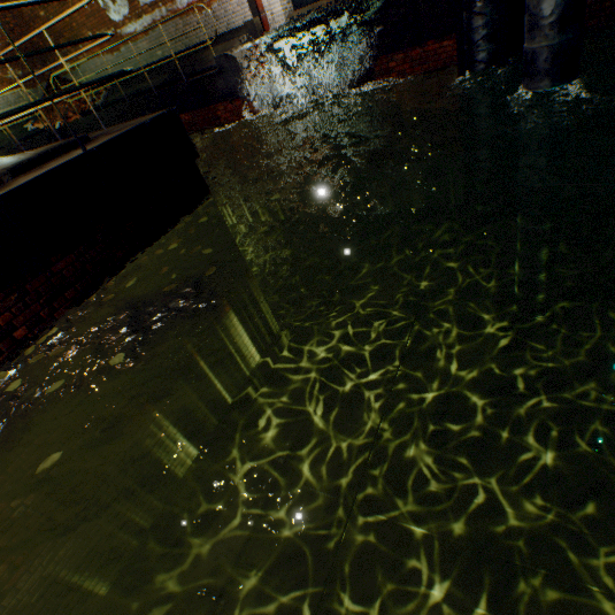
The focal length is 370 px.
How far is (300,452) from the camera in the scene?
610 centimetres

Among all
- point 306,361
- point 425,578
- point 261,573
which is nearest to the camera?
point 425,578

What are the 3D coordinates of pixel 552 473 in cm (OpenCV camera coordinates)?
(348, 235, 502)

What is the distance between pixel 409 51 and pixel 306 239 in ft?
17.6

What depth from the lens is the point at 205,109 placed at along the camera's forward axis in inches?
415

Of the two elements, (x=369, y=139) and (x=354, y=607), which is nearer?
(x=354, y=607)

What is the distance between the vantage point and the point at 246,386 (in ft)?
22.1

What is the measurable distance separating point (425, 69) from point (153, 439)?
8571 mm

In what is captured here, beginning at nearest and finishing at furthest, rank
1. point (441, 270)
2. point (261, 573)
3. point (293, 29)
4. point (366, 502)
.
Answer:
point (261, 573) → point (366, 502) → point (441, 270) → point (293, 29)

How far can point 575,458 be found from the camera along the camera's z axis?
5.07 m

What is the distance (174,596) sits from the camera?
4821 mm

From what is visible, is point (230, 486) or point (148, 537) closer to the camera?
point (148, 537)

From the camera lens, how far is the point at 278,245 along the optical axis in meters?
11.8

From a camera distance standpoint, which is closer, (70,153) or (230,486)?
(70,153)

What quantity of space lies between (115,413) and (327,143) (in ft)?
26.9

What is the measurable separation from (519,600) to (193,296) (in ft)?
18.7

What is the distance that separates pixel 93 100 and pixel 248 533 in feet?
52.8

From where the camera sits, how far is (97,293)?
449 centimetres

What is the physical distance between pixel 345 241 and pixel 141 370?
702cm

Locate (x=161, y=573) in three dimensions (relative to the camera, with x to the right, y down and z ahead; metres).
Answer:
(-1.96, 3.58, 4.96)

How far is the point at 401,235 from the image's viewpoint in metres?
9.79

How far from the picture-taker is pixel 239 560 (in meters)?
5.06

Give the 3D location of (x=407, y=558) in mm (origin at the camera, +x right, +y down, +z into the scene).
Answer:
(1316, 3286, 4693)
